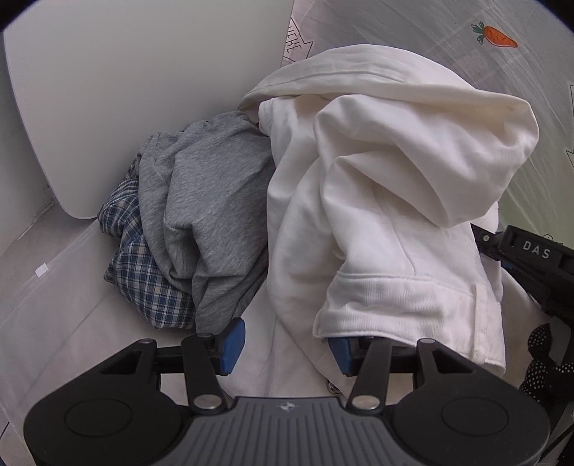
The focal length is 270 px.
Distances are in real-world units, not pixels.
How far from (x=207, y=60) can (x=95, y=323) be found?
0.30m

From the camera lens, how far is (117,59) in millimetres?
146

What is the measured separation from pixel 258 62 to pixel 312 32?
0.378 ft

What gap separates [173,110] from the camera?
24.6 cm

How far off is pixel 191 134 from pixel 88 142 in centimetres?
10.0

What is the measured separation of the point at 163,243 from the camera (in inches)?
6.31

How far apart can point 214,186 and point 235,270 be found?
58 millimetres

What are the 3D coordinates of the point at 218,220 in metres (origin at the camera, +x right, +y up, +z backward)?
(-0.041, 0.024, -0.159)

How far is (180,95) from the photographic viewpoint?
24.1 cm

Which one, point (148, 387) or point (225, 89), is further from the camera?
point (225, 89)

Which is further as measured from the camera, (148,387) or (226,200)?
(226,200)

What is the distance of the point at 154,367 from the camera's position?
0.08m

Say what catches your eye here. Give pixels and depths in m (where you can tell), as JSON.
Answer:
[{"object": "white rounded board", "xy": [125, 72], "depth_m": 0.163}, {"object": "grey garment", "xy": [208, 200], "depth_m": 0.160}, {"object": "cream sweatshirt", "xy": [394, 179]}, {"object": "blue checked shirt", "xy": [143, 272], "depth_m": 0.167}]

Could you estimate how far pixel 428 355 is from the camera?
3.06 inches

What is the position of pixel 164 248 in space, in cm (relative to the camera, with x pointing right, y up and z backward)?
(-7.8, 0.7, -16.1)

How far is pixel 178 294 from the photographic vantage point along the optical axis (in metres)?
0.18

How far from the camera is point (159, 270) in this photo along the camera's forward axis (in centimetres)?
16.9
